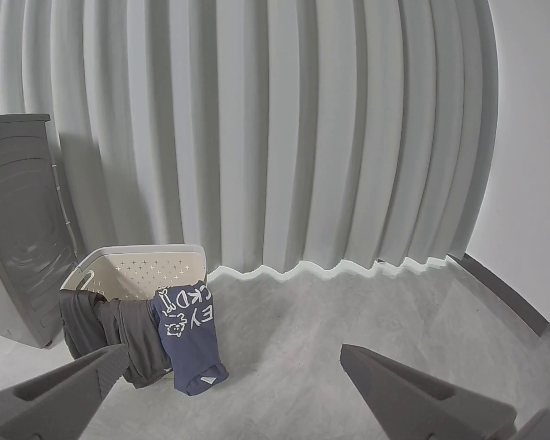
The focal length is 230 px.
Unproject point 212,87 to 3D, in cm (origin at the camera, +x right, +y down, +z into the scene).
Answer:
(-23.2, -53.8, 82.0)

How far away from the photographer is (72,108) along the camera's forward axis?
0.696 meters

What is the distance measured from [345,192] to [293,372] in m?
0.761

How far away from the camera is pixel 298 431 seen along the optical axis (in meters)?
0.466

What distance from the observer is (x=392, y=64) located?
2.742 ft

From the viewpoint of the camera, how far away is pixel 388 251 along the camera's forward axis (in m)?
1.230

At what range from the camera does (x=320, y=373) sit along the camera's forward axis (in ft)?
2.118

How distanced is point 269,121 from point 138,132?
56.4cm

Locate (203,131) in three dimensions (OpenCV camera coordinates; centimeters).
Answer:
(-27.4, -35.9, 84.7)

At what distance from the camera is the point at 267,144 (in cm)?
95.9

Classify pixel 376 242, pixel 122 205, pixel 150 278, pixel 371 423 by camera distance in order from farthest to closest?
1. pixel 376 242
2. pixel 122 205
3. pixel 150 278
4. pixel 371 423

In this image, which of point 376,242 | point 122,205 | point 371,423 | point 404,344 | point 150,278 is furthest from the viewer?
point 376,242

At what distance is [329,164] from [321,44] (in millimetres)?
525

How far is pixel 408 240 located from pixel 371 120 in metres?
0.665

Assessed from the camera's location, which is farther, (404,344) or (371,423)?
(404,344)

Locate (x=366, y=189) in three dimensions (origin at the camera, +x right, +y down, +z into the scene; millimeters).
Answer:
(446, -149, 1093)

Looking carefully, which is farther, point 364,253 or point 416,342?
point 364,253

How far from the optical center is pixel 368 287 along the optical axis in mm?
1112

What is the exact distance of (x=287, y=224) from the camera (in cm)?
103.7

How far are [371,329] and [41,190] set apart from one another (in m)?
1.388

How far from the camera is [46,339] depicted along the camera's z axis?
1.660 ft

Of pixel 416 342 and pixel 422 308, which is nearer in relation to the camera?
pixel 416 342

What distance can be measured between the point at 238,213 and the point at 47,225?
31.38 inches
